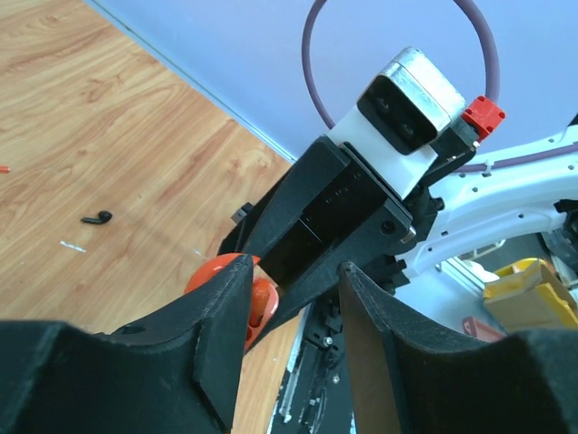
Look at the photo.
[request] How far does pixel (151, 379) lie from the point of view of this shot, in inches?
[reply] ~2.2 inches.
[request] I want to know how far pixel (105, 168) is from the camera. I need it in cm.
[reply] ~46.5 centimetres.
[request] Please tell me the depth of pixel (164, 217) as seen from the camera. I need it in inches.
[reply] ~18.8 inches.
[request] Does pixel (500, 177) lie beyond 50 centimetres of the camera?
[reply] No.
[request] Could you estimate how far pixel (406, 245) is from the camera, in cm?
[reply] ~33.3 centimetres.
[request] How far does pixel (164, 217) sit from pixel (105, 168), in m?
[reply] ~0.096 metres.
